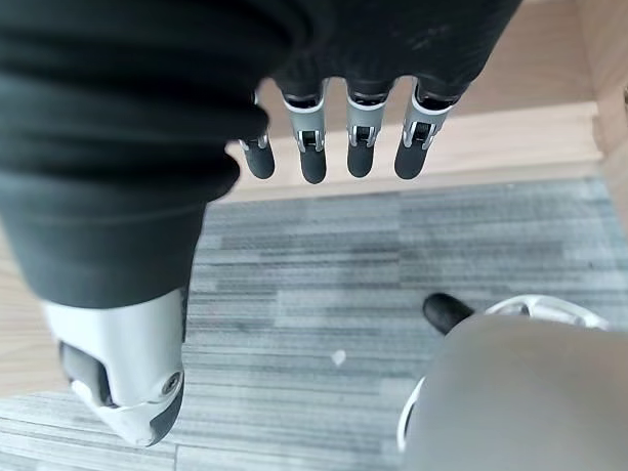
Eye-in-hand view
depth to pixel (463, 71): 9.1 centimeters.
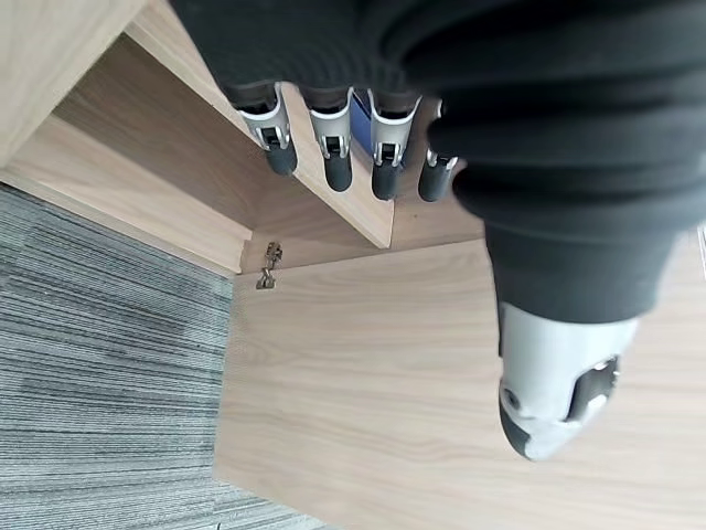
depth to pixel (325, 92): 11.6 centimeters.
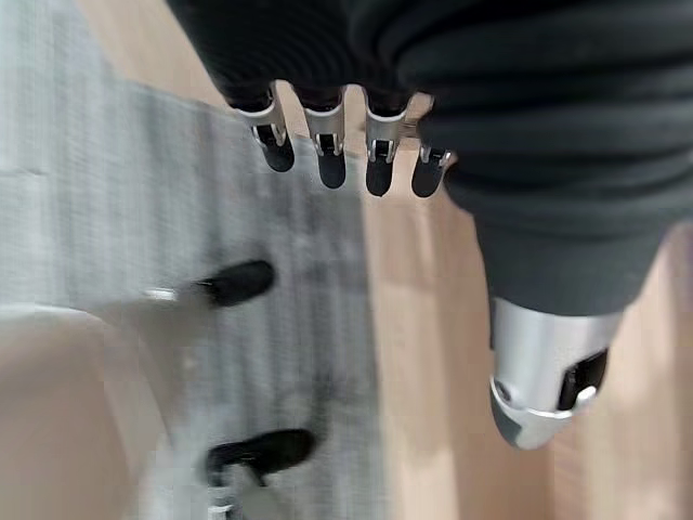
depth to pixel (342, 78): 7.9 centimeters.
